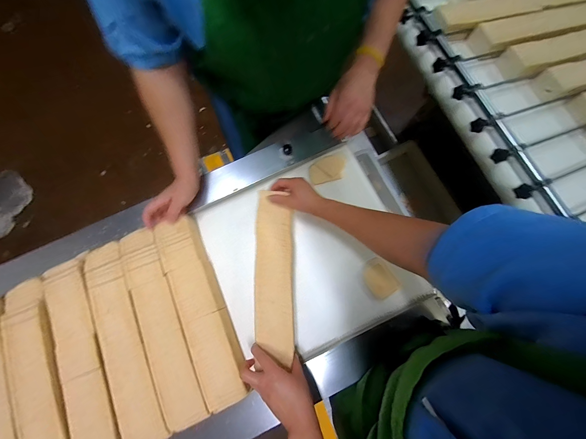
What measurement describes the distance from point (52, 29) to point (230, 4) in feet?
5.932

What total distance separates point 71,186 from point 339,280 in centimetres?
185.6

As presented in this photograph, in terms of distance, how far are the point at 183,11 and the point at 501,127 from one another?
71.4 cm

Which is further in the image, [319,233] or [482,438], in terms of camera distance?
[319,233]

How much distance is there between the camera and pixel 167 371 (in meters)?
0.478

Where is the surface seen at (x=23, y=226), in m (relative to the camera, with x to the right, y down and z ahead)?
(-1.587, 0.044, 1.483)

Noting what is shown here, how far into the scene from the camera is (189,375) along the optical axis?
47.2 centimetres

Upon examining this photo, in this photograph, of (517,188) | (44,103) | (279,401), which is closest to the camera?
(279,401)

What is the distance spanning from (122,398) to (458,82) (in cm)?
104.9

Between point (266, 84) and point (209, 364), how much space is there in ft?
1.807

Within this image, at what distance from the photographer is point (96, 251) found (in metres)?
0.539

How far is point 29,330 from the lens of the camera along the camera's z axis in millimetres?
499

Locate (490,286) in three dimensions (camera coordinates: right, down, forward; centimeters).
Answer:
(19.5, 6.6, 24.9)

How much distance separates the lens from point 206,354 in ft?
1.586

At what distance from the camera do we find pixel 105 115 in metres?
1.578

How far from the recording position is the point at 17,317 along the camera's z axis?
508 mm

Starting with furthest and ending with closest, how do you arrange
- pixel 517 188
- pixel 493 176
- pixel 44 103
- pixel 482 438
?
pixel 44 103 > pixel 493 176 > pixel 517 188 > pixel 482 438

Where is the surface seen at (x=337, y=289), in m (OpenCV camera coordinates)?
(0.100, 0.158, 0.567)

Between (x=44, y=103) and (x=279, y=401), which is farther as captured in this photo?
(x=44, y=103)

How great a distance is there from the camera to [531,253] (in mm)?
235

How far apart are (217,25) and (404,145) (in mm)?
1413

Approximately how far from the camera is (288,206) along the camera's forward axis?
51.7 centimetres

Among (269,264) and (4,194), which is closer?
(269,264)
